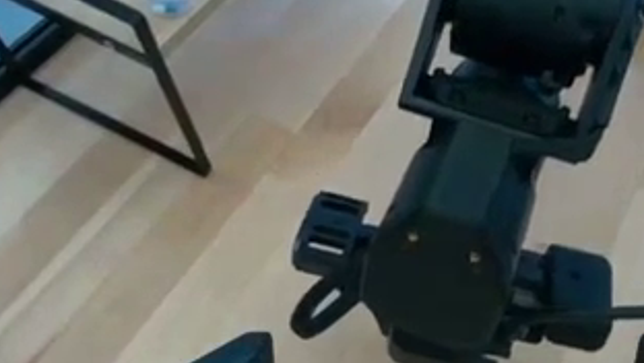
Question: If you measured straight from the surface at (x=95, y=159) to the surface at (x=477, y=13) with a ruler, what would you get?
Answer: About 41.6 cm.

Question: Of the surface at (x=73, y=77) and the surface at (x=593, y=269), which has the smaller depth?
Answer: That would be the surface at (x=593, y=269).

Question: Does the surface at (x=477, y=13) lie beyond 70 cm of the camera?
Answer: No.

